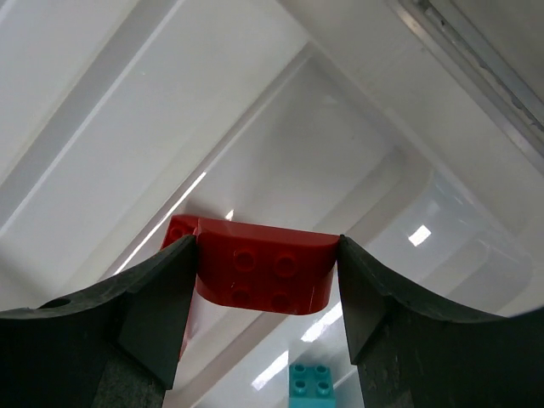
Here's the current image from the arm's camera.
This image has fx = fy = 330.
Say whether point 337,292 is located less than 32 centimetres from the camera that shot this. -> yes
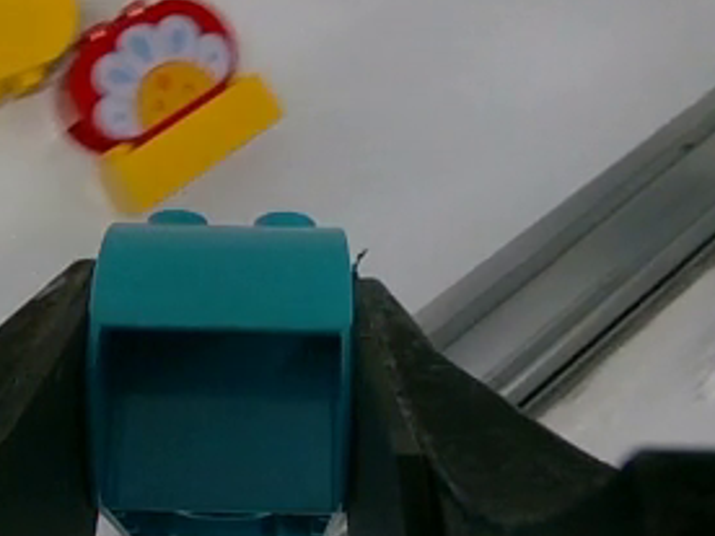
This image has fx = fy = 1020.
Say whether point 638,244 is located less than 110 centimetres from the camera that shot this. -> yes
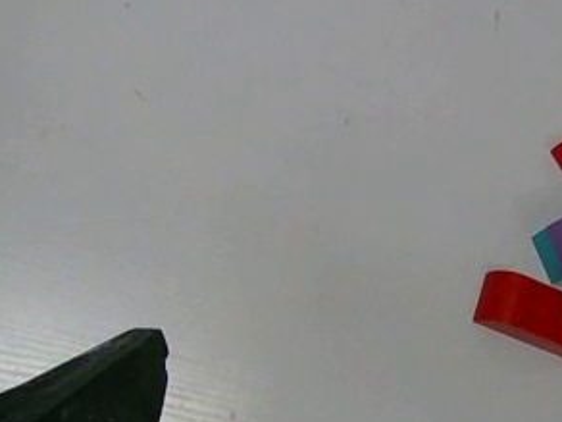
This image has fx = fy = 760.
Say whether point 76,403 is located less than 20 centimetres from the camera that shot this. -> yes
